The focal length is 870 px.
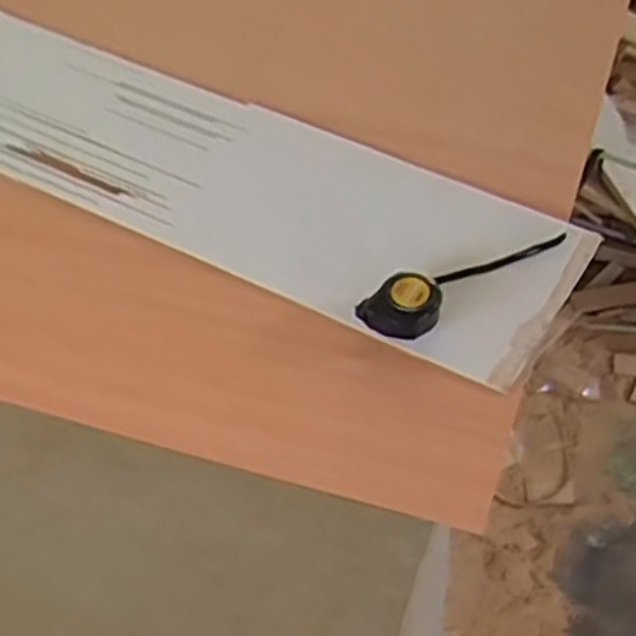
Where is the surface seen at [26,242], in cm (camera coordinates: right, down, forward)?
(-29.2, -7.2, 90.8)

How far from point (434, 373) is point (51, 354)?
0.353m

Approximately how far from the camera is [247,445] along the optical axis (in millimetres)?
753

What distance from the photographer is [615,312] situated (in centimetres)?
171.3

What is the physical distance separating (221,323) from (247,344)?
1.42 inches

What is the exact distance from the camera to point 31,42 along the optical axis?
1095mm

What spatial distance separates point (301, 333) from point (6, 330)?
277 millimetres

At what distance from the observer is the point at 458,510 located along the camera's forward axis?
70.1 centimetres

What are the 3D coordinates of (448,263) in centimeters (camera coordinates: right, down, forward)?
(13.8, -5.4, 93.6)

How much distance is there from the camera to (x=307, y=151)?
3.145 feet

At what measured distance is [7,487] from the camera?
0.745 metres

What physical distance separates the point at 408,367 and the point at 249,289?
176 mm

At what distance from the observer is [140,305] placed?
2.803ft

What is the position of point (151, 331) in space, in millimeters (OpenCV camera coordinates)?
(-157, 16, 838)

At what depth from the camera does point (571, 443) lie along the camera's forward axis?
156.8cm

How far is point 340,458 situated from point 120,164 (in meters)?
0.434

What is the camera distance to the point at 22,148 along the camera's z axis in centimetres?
99.5

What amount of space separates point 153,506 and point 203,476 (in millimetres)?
49
